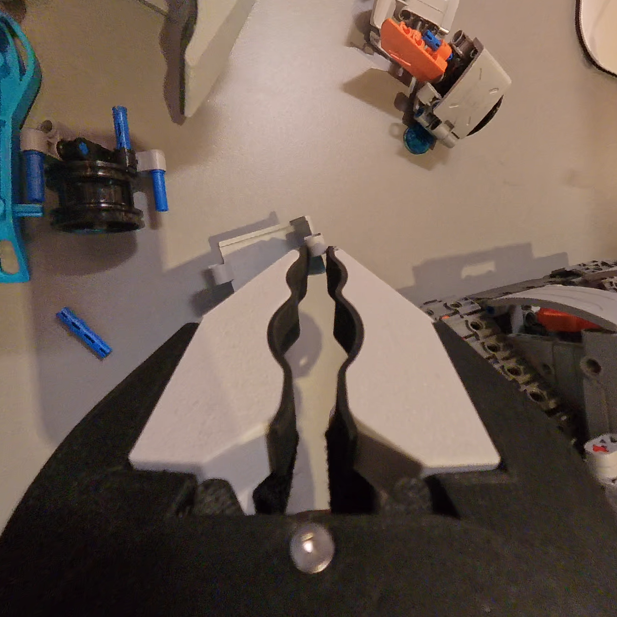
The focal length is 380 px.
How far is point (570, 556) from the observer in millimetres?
54

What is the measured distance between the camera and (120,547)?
0.052 m

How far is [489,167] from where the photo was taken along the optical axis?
8.73 inches

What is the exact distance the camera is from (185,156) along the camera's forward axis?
0.164 metres

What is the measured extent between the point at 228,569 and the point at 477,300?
17.4cm

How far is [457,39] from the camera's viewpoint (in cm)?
18.3

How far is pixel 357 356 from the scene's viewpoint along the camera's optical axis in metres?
0.085

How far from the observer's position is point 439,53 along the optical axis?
0.176 meters

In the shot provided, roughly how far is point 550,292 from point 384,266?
0.258ft

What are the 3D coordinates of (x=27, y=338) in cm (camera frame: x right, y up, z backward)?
(-10.8, -1.1, -14.8)

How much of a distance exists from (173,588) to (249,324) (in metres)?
0.055

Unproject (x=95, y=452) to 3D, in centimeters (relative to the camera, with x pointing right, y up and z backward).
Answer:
(-3.6, -2.4, -6.7)

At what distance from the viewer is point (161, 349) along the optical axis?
0.288 feet

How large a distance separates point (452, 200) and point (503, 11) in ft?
0.418

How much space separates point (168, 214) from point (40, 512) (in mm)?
128

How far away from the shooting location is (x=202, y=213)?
168 mm

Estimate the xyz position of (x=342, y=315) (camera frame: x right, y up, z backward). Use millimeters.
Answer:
(9, -2, -104)
